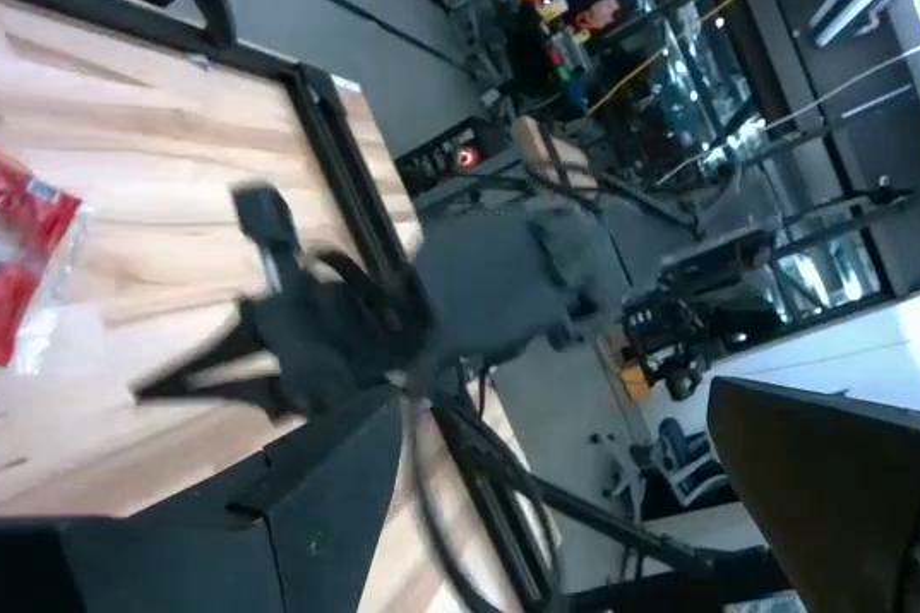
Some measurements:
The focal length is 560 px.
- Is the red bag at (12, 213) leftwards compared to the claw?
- Yes
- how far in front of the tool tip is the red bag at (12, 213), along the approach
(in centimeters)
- Around 18.3 cm
